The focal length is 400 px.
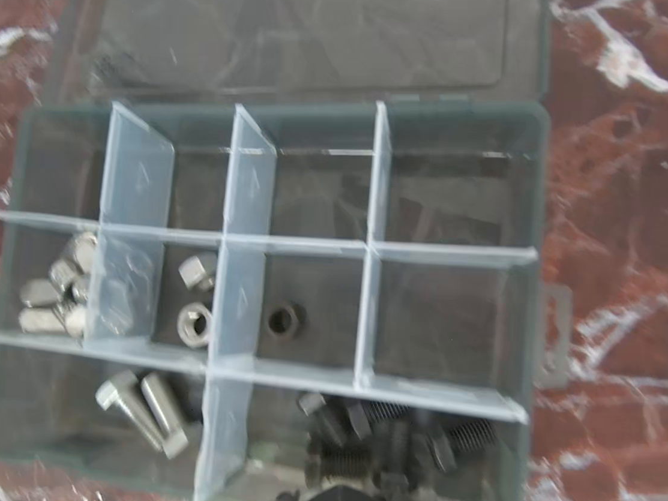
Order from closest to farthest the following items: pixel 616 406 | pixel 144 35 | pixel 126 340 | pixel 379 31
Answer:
pixel 616 406, pixel 126 340, pixel 379 31, pixel 144 35

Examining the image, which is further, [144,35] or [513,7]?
[144,35]

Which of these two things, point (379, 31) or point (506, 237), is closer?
point (506, 237)

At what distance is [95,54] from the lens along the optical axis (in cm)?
31.0

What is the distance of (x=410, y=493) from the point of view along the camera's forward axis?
0.204 metres

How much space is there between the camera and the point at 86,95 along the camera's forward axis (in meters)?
0.307

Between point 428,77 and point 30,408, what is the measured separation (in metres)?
0.320

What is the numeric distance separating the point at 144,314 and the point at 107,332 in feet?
0.106

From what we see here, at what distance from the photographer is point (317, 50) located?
0.270m

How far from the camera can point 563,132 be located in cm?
23.1

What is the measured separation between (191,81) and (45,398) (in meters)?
0.225

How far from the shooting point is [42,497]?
271 mm

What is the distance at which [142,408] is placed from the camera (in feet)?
0.810

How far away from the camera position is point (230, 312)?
21.2 centimetres

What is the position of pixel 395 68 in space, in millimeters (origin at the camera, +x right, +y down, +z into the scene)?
(37, -103, 256)

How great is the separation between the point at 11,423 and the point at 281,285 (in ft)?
0.606

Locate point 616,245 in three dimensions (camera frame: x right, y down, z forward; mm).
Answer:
(151, -2, 217)

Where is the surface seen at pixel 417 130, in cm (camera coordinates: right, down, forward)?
(4.5, -5.9, 22.2)

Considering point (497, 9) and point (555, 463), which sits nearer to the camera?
point (555, 463)

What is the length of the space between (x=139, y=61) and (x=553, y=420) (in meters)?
0.343

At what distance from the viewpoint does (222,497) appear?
201mm

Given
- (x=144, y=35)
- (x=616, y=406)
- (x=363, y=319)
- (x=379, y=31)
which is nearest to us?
(x=363, y=319)

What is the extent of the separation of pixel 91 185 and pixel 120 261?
9.2 centimetres
